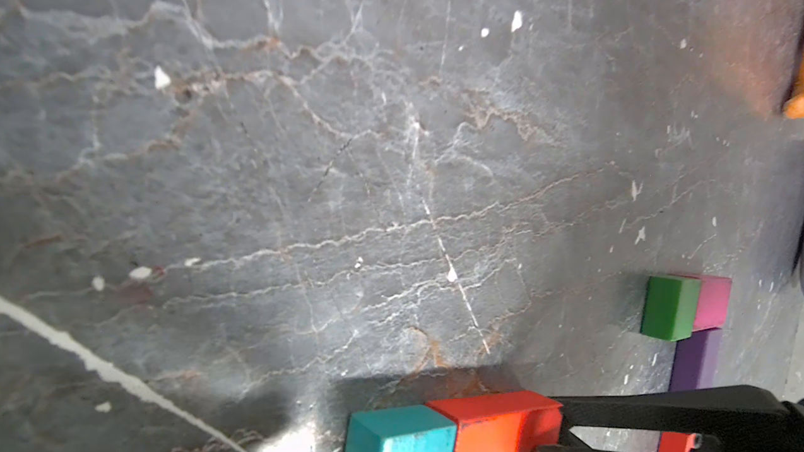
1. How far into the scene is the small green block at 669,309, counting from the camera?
22 cm.
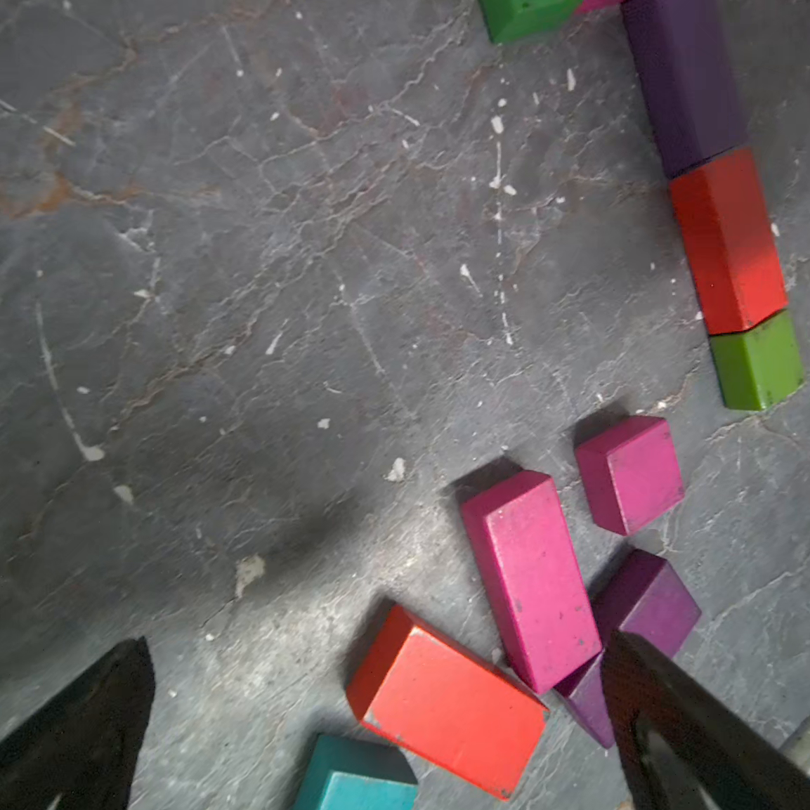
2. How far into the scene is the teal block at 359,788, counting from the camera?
13 cm.
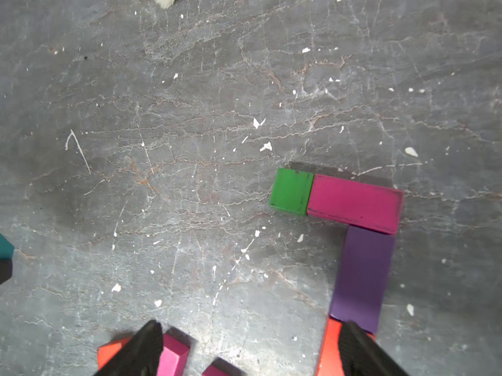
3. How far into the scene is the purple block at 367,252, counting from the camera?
15 cm.
